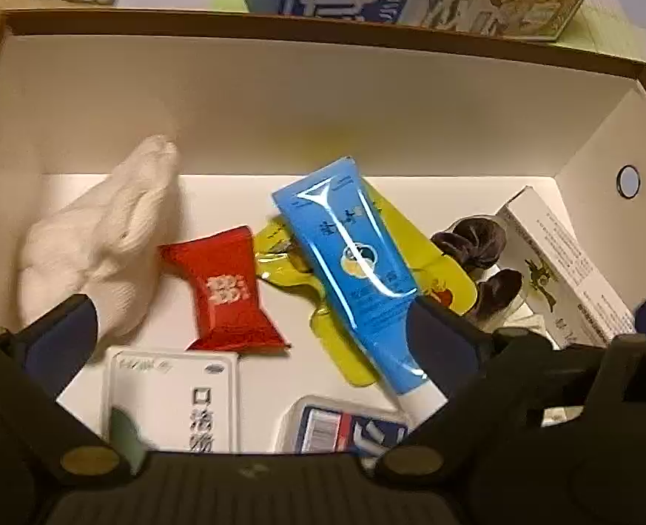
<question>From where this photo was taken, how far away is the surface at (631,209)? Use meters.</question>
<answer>It's 0.300 m away.</answer>
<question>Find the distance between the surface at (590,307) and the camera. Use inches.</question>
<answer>Looks like 11.1 in.</answer>
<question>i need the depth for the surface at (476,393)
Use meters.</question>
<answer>Depth: 0.082 m.</answer>
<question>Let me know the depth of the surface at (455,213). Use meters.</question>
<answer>The depth is 0.334 m.</answer>
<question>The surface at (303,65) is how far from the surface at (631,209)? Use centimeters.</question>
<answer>It's about 21.8 cm.</answer>
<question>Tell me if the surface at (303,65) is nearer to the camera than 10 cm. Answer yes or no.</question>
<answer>No.</answer>
